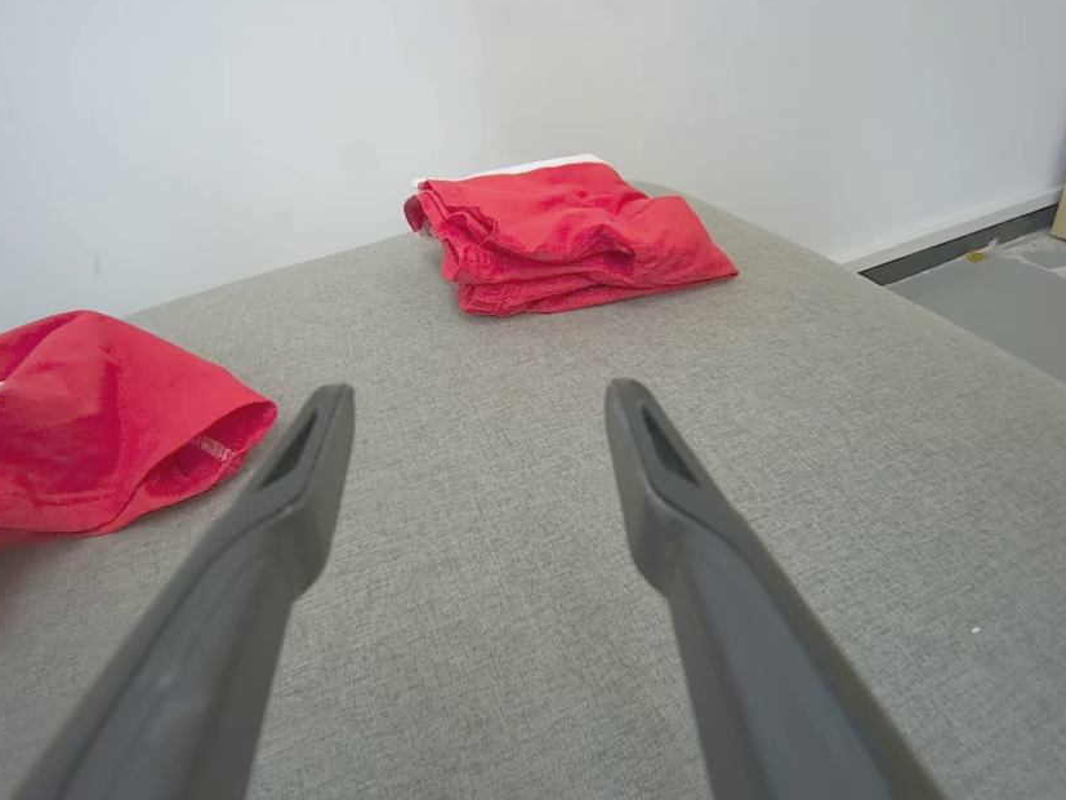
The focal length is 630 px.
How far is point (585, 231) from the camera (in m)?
0.319
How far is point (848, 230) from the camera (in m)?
0.857
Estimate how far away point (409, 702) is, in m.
0.187
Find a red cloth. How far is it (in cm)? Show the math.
Location: (560, 240)
Opposite edges: (445, 252), (699, 219)
Apparent size = √((699 - 445)² + (252 - 219)²) = 256 px
Real size ≈ 14.1 cm
Depth = focal length · real size / apparent size = 630 · 14.1 / 256 = 34.7 cm
